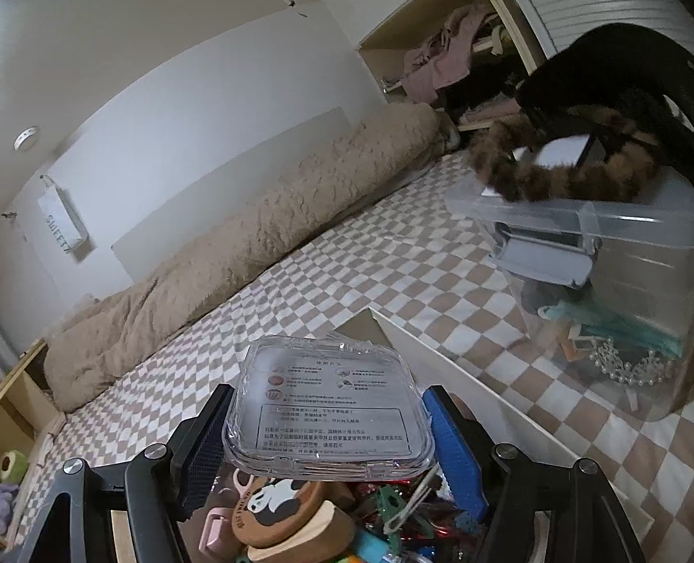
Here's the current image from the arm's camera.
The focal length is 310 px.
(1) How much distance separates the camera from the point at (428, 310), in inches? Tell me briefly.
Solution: Looking through the camera, the point at (428, 310) is about 17.3 inches away.
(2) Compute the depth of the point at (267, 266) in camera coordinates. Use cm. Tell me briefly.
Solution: Relative to the camera, the point at (267, 266) sits at a depth of 95.4 centimeters.
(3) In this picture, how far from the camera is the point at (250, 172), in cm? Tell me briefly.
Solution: From where the picture was taken, the point at (250, 172) is about 116.5 centimeters away.
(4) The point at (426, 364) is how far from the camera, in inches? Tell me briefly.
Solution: The point at (426, 364) sits 9.9 inches from the camera.
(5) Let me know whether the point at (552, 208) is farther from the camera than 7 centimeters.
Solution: Yes.
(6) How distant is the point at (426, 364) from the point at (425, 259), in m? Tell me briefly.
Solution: A string stretched from the point at (425, 259) to the point at (426, 364) would measure 0.343 meters.
